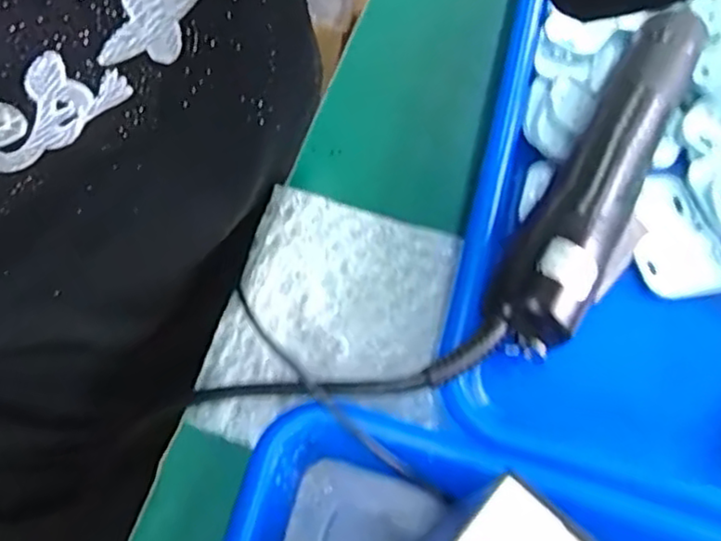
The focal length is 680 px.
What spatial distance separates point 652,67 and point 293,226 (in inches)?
7.51

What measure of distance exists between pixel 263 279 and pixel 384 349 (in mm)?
65

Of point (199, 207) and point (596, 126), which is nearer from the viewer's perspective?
point (199, 207)

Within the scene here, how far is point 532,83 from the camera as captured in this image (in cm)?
36.5

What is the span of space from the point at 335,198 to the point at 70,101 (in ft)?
0.548

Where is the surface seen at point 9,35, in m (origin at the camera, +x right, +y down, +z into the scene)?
(-0.097, -0.064, 0.170)

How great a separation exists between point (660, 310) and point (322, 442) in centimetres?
16.5

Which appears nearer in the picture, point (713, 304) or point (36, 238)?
point (36, 238)

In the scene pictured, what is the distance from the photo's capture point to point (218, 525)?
0.293 metres

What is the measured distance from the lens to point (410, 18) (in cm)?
42.7

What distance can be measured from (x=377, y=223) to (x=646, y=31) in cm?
17.1

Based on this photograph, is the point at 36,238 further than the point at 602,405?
No

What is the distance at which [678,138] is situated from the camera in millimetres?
365

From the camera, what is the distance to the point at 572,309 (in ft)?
0.953

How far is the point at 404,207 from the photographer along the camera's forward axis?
35.3 cm

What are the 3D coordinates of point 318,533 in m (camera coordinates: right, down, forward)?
(-0.019, 0.105, 0.291)

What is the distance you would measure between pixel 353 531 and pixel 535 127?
210 millimetres

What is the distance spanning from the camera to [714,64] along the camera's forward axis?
0.373 meters

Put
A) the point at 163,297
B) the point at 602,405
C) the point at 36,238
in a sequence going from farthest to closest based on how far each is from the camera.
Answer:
the point at 163,297 > the point at 602,405 > the point at 36,238

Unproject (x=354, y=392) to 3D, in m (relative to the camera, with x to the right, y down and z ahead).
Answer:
(-0.004, 0.047, 0.278)

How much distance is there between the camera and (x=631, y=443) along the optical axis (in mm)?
303

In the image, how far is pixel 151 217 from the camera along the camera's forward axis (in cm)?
29.5

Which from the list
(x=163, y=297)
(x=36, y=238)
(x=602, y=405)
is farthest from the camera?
(x=163, y=297)
